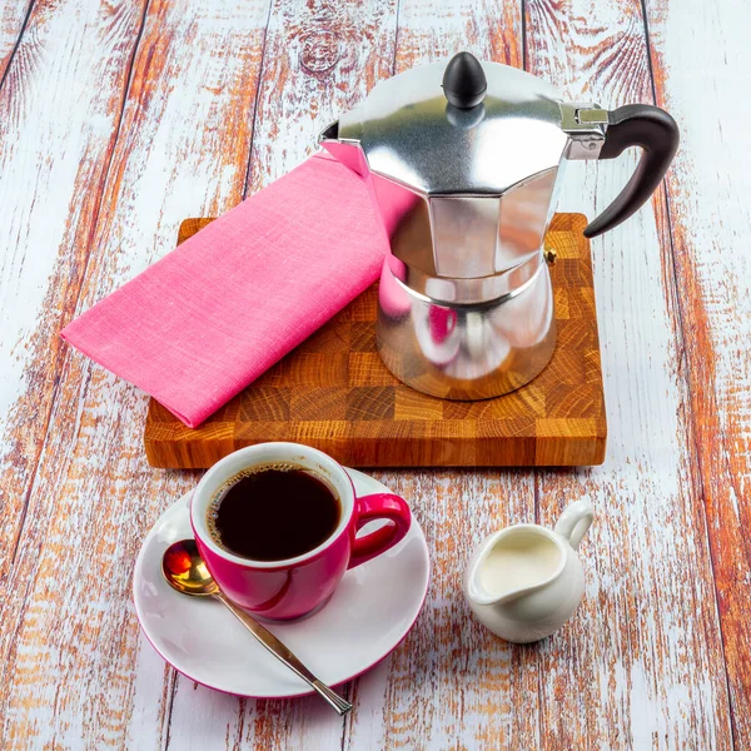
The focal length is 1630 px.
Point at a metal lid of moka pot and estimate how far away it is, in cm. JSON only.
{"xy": [457, 128], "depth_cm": 77.5}
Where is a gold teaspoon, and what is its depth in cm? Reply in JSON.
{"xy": [204, 585], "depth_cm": 79.8}
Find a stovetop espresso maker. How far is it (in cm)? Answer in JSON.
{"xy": [480, 213], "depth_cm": 77.8}
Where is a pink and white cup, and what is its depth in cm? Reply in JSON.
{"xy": [311, 566], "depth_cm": 74.7}
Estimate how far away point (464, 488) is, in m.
0.87
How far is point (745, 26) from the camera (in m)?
1.16
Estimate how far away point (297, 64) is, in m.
1.16
